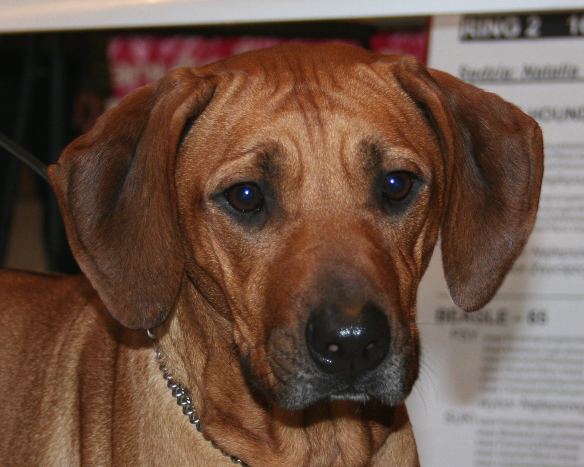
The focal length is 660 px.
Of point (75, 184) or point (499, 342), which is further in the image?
point (499, 342)

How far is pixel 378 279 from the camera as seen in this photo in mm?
1848

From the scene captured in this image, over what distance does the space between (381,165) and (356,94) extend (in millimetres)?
281

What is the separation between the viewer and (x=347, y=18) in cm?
321

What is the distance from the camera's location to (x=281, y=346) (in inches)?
72.9

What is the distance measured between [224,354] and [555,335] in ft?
7.54

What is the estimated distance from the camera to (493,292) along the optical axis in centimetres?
227

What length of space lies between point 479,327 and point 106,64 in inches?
140

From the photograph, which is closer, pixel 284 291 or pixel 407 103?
pixel 284 291

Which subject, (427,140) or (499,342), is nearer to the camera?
(427,140)

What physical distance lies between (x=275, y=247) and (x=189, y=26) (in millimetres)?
2994

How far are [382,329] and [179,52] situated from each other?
157 inches

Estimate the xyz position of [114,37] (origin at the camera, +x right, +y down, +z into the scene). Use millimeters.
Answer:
(-1392, -1538, 5160)

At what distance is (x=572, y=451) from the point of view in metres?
3.77

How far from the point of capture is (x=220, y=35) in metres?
5.18

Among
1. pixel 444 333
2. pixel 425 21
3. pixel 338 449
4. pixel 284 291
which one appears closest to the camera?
pixel 284 291

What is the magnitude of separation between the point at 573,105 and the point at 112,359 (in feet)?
8.89

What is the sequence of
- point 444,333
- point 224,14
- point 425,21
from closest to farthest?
point 224,14 → point 444,333 → point 425,21

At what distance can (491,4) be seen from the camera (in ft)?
10.1

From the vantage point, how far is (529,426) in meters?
3.78

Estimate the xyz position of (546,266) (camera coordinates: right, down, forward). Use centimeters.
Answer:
(142, 18, 367)

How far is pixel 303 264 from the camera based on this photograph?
186 centimetres

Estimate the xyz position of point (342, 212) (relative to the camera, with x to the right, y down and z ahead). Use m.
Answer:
(0.15, -0.06, 1.97)
